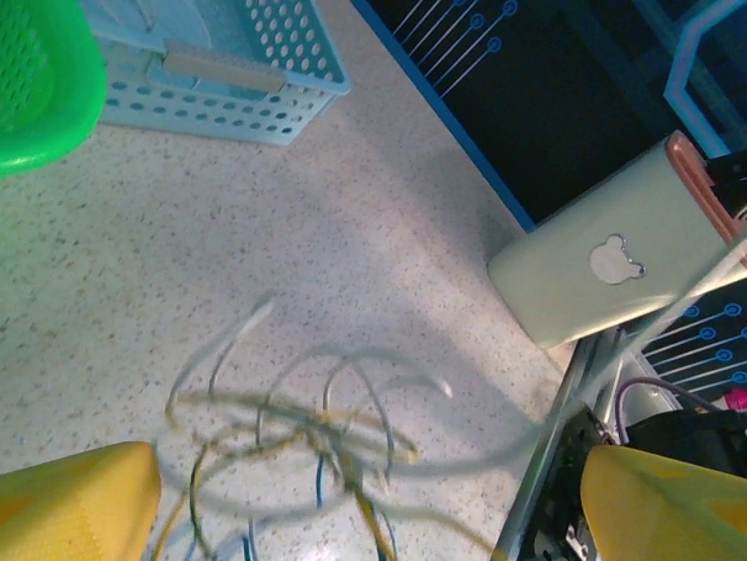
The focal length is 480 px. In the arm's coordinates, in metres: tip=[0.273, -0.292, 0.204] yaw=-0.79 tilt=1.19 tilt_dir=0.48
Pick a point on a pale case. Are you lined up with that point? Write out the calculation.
Pale case: pixel (597, 265)
Going straight down, the gripper lands at: (122, 559)
Offset right in the picture ≈ 0.323 m
Offset up in the picture ≈ 0.259 m
Picture right, in the arm's axes = (cos(yaw), sin(yaw)) = (cos(-0.79), sin(-0.79)) = (0.704, -0.710)
Picture up, in the arm's axes = (-sin(yaw), cos(yaw)) = (0.710, 0.704)
Move = offset right × picture right + offset up × picture up = 0.323 × (0.704, -0.710) + 0.259 × (0.710, 0.704) = (0.411, -0.047) m
Goal = tip + move = (0.273, -0.292) + (0.411, -0.047) = (0.684, -0.339) m
Length of the move = √(0.411² + (-0.047)²) = 0.414 m
Lined up (within 0.02 m)? 0.414 ≥ 0.02, so no
